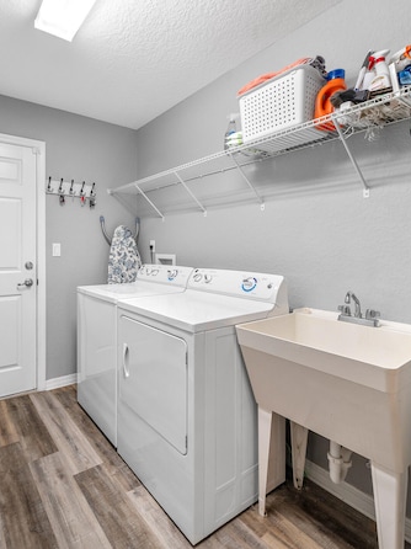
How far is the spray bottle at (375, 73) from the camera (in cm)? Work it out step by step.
Edge pixels: (376, 51), (377, 90)
True size ≈ 15.4 cm
Size in the image = √((377 − 376)² + (90 − 51)²) = 39 px
Focal length ≈ 330 px
Depth = focal length × true size / size in the image = 330 × 15.4 / 39 = 130.3 cm
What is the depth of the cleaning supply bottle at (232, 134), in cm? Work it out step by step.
Edge pixels: (233, 113), (233, 148)
True size ≈ 21.2 cm
Size in the image = 148 − 113 = 35 px
Depth = focal length × true size / size in the image = 330 × 21.2 / 35 = 199.9 cm
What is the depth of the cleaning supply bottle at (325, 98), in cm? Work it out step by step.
Edge pixels: (337, 68), (320, 130)
True size ≈ 28.8 cm
Size in the image = √((337 − 320)² + (130 − 68)²) = 64 px
Depth = focal length × true size / size in the image = 330 × 28.8 / 64 = 148.5 cm
